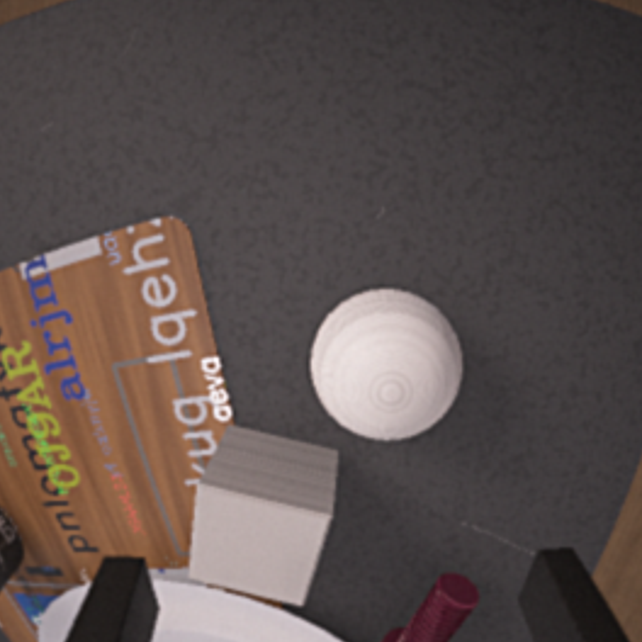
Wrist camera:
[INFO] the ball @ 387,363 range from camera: 12 cm.
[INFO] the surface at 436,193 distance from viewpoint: 15 cm.
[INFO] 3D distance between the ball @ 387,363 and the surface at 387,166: 6 cm.
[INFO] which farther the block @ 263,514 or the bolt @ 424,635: The bolt.
